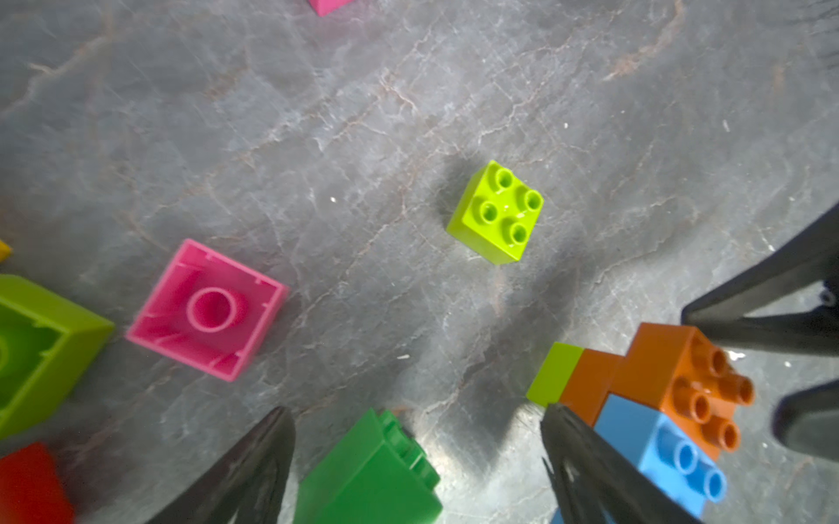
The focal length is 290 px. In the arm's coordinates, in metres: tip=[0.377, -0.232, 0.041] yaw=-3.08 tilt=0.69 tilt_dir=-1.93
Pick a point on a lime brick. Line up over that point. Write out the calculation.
Lime brick: at (498, 213)
Going straight down, the gripper lands at: (391, 399)
Error right in the image ≈ 0.039 m
Error up in the image ≈ 0.073 m
Image right, in the arm's axes = (cos(yaw), sin(yaw)) = (cos(-3.08), sin(-3.08)) = (-0.998, -0.062)
Image up, in the arm's axes = (-sin(yaw), cos(yaw)) = (0.062, -0.998)
Move = error right × image right + error up × image up = 0.039 × (-0.998, -0.062) + 0.073 × (0.062, -0.998) = (-0.034, -0.075) m
Goal = tip + move = (0.377, -0.232) + (-0.034, -0.075) = (0.343, -0.307) m
Distance to move = √((-0.034)² + (-0.075)²) = 0.082 m
Already lined up (within 0.02 m)? 0.082 ≥ 0.02, so no
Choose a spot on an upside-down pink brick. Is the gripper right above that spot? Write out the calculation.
Upside-down pink brick: at (208, 308)
Going straight down, the gripper lands at: (391, 399)
Error right in the image ≈ -0.067 m
Error up in the image ≈ 0.036 m
Image right, in the arm's axes = (cos(yaw), sin(yaw)) = (cos(-3.08), sin(-3.08)) = (-0.998, -0.062)
Image up, in the arm's axes = (-sin(yaw), cos(yaw)) = (0.062, -0.998)
Move = error right × image right + error up × image up = -0.067 × (-0.998, -0.062) + 0.036 × (0.062, -0.998) = (0.069, -0.032) m
Goal = tip + move = (0.377, -0.232) + (0.069, -0.032) = (0.446, -0.264) m
Distance to move = √(0.069² + (-0.032)²) = 0.076 m
Lined up (within 0.02 m)? 0.076 ≥ 0.02, so no
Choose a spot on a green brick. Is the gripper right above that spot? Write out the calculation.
Green brick: at (372, 471)
Going straight down, the gripper lands at: (391, 399)
Error right in the image ≈ -0.014 m
Error up in the image ≈ -0.012 m
Image right, in the arm's axes = (cos(yaw), sin(yaw)) = (cos(-3.08), sin(-3.08)) = (-0.998, -0.062)
Image up, in the arm's axes = (-sin(yaw), cos(yaw)) = (0.062, -0.998)
Move = error right × image right + error up × image up = -0.014 × (-0.998, -0.062) + (-0.012) × (0.062, -0.998) = (0.013, 0.013) m
Goal = tip + move = (0.377, -0.232) + (0.013, 0.013) = (0.390, -0.219) m
Distance to move = √(0.013² + 0.013²) = 0.018 m
Lined up (within 0.02 m)? 0.018 < 0.02, so yes
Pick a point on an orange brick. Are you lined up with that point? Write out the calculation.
Orange brick: at (672, 377)
Going straight down, the gripper lands at: (391, 399)
Error right in the image ≈ 0.082 m
Error up in the image ≈ 0.014 m
Image right, in the arm's axes = (cos(yaw), sin(yaw)) = (cos(-3.08), sin(-3.08)) = (-0.998, -0.062)
Image up, in the arm's axes = (-sin(yaw), cos(yaw)) = (0.062, -0.998)
Move = error right × image right + error up × image up = 0.082 × (-0.998, -0.062) + 0.014 × (0.062, -0.998) = (-0.081, -0.019) m
Goal = tip + move = (0.377, -0.232) + (-0.081, -0.019) = (0.296, -0.251) m
Distance to move = √((-0.081)² + (-0.019)²) = 0.083 m
Lined up (within 0.02 m)? 0.083 ≥ 0.02, so no
